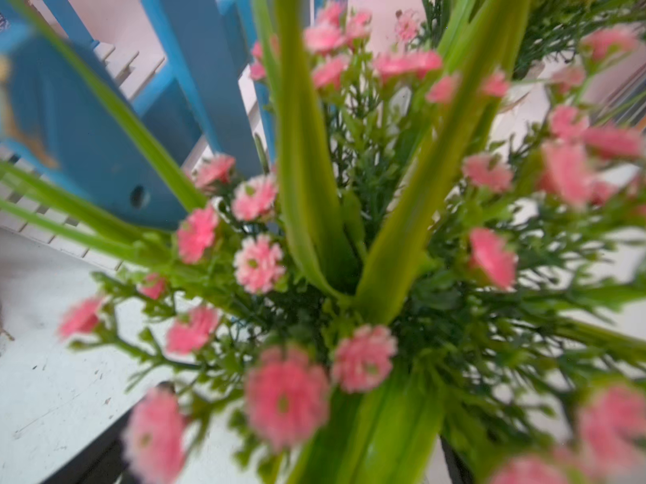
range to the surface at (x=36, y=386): 16.8 cm
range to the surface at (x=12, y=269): 20.1 cm
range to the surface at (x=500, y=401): 7.2 cm
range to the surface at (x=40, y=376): 17.1 cm
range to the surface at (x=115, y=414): 16.3 cm
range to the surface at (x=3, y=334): 18.1 cm
